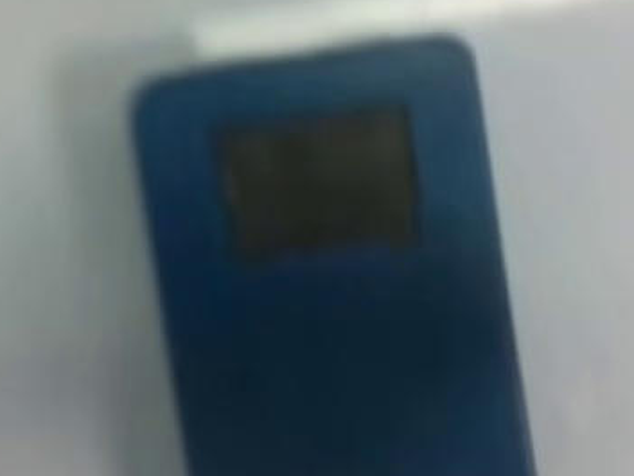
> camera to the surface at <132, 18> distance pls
Approx. 229 millimeters
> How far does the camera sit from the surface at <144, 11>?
Approx. 229 millimeters
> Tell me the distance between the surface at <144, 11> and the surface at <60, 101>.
Approx. 26 millimeters
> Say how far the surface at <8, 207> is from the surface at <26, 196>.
Approx. 4 millimeters
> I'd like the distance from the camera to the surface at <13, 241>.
Approx. 226 millimeters
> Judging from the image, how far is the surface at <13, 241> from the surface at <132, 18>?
Approx. 53 millimeters
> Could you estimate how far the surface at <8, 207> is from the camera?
Approx. 226 millimeters
